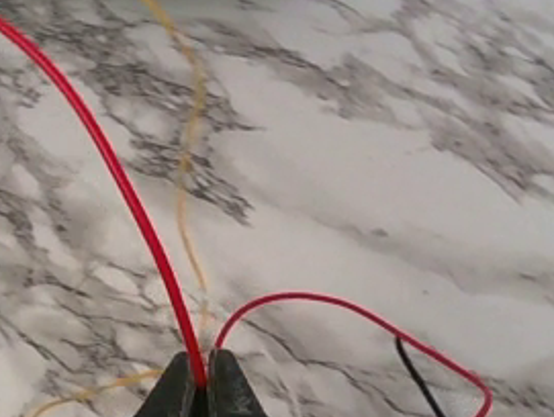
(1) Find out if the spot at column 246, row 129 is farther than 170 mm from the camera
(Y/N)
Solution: Y
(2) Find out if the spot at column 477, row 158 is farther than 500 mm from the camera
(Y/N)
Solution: N
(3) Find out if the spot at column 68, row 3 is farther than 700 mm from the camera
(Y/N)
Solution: N
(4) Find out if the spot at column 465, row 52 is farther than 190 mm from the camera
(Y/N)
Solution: Y
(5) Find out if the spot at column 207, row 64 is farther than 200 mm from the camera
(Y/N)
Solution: Y
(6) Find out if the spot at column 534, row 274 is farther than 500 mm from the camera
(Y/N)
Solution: N
